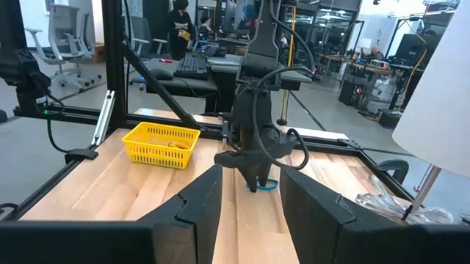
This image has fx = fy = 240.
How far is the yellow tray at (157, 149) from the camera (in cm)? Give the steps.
Actual size ≈ 15.4 cm
Opposite edges: (123, 139), (192, 150)
Size in pixels = √((192 − 123)² + (150 − 139)²) = 70 px
Depth = focal length × actual size / size in pixels = 240 × 15.4 / 70 = 52.8 cm
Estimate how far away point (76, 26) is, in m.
3.213
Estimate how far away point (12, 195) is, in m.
1.471
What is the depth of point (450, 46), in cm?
34.8
